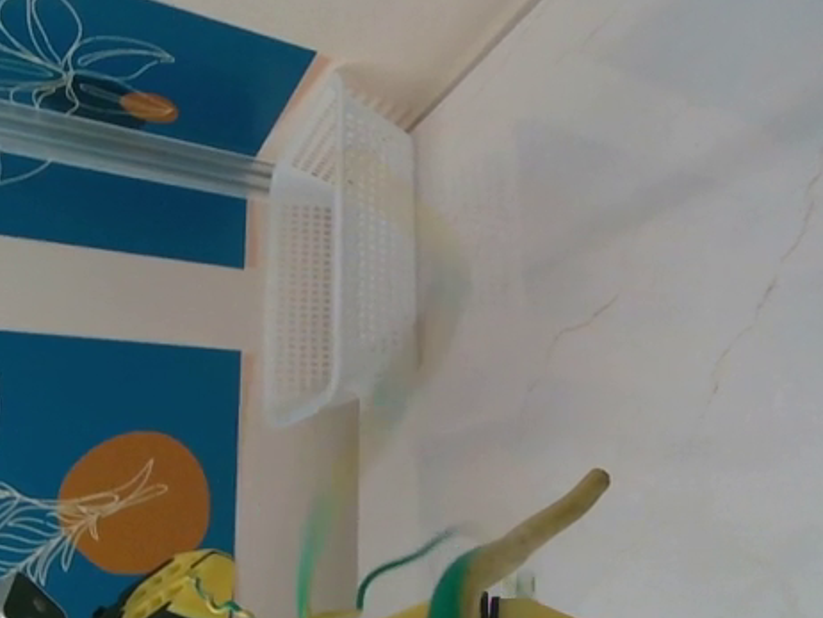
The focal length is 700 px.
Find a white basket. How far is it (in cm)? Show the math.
Position in the image: (339, 239)
Opposite edges: (338, 402), (345, 87)
Apparent span = √((345 - 338)² + (402 - 87)²) = 315 px
Physical span ≈ 31.8 cm
Distance = focal length · physical span / apparent span = 700 · 31.8 / 315 = 70.7 cm
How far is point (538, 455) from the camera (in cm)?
53.8
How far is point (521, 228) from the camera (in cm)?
58.4
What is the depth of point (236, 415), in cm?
86.7
